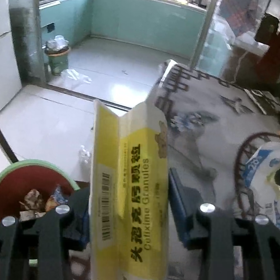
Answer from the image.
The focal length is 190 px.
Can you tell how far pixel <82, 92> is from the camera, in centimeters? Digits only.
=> 161.0
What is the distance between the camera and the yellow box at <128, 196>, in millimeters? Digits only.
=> 96
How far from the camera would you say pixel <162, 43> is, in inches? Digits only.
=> 93.1
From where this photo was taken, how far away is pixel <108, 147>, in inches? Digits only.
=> 4.0
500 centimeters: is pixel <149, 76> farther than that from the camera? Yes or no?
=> No.
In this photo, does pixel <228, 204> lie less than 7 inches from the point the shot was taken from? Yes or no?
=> No.
